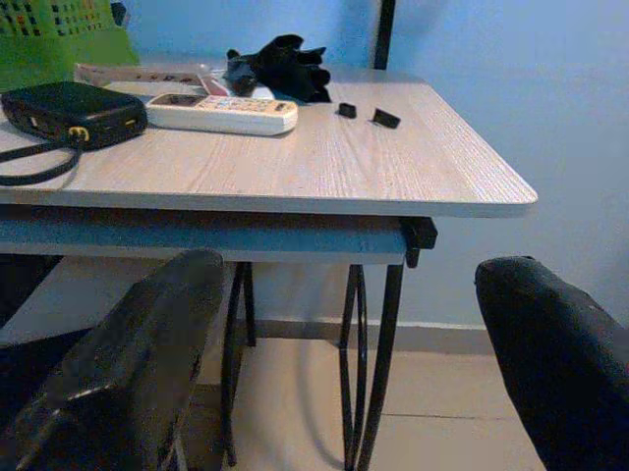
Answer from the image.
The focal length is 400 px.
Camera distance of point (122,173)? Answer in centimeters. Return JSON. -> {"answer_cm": 29.3}
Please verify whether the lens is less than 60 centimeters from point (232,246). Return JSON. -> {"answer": true}
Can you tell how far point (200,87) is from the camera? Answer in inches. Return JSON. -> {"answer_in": 16.3}
